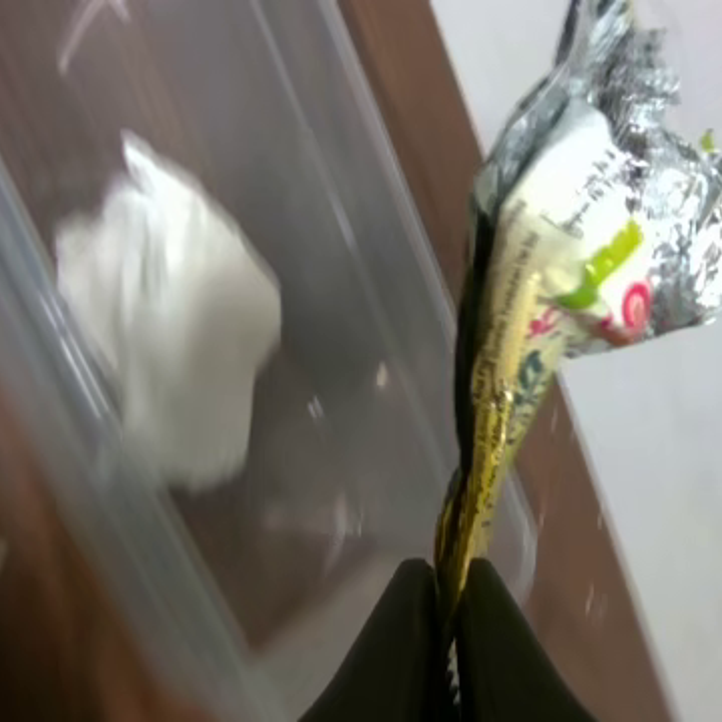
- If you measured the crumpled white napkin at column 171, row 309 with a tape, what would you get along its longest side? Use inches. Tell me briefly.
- Looks like 4.9 inches.
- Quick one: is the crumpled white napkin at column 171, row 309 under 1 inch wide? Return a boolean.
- false
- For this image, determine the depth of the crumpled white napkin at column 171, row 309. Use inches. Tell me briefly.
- Somewhere near 9.7 inches.
